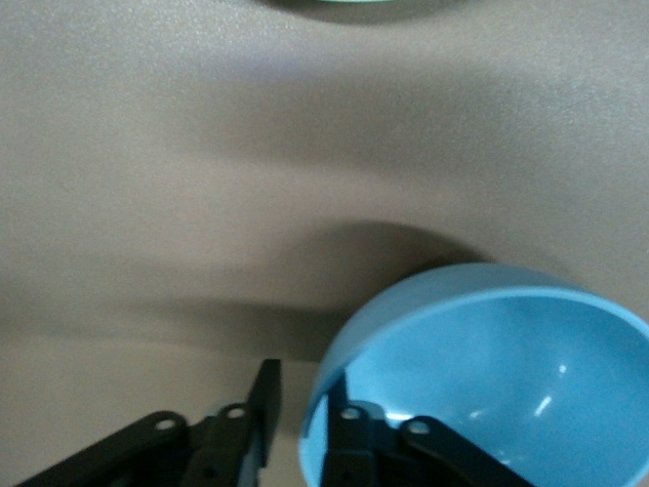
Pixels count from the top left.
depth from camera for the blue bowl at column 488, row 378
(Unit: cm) Estimated at 18.9 cm.
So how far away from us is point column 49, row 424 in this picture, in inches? I'd say 8.1 in.
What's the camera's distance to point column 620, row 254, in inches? About 6.9 in from the camera.
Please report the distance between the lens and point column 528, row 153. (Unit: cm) Looks like 15.6 cm.
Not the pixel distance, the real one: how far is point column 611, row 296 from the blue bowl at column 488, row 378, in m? That's roughly 0.070 m.
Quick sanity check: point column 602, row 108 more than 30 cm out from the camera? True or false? False.
